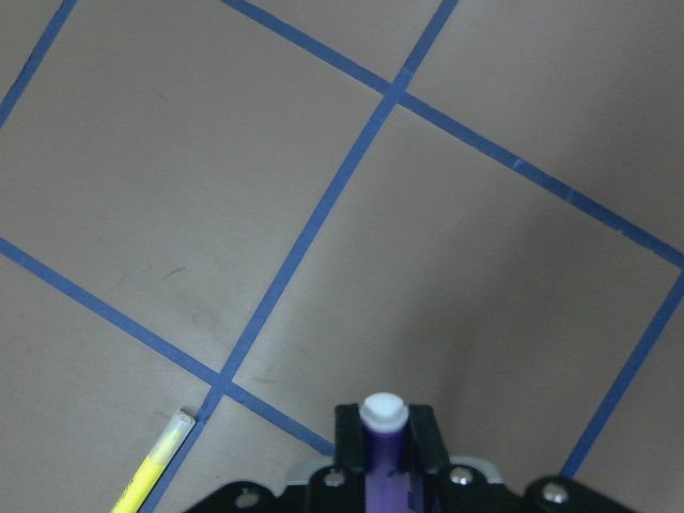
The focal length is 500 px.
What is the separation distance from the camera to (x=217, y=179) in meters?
0.357

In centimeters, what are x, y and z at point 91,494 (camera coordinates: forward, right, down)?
(35.5, -18.2, 16.9)

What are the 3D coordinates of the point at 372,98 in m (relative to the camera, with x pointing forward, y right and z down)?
(0.354, 0.020, -0.114)

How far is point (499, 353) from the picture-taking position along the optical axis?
13.64 inches

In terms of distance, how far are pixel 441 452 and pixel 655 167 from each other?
1.026 ft

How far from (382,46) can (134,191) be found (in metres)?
0.207

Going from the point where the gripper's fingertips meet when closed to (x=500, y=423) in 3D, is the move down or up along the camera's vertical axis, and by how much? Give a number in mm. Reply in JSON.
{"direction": "down", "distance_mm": 58}

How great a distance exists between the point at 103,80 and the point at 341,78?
0.571ft

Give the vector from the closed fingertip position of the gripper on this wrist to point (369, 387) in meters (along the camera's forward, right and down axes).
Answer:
(0.189, 0.005, 0.033)

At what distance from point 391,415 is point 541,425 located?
24.3 cm

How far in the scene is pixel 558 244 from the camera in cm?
34.6

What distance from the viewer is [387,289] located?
0.350 m

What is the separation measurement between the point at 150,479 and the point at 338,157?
0.855 feet

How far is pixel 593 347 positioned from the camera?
34.4cm

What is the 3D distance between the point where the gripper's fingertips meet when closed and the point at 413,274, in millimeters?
198

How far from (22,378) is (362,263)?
0.854 feet

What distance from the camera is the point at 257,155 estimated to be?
0.356 metres

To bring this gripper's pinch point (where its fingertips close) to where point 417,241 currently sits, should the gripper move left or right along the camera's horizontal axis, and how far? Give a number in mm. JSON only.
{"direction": "right", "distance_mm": 39}

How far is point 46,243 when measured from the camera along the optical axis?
361 millimetres

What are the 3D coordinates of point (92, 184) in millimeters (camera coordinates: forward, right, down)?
(360, -184, -54)

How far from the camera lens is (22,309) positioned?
0.360 m

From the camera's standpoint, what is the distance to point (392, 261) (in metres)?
0.351
